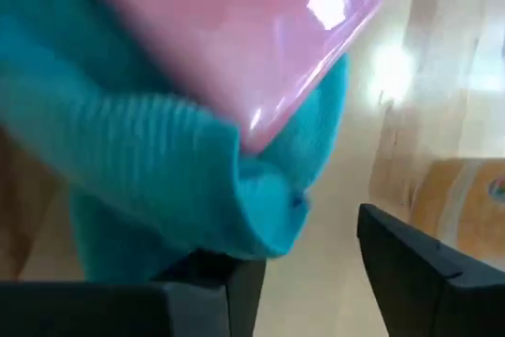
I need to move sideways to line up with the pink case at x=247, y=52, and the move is 2.1 cm to the left.
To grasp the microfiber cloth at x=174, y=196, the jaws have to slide left.
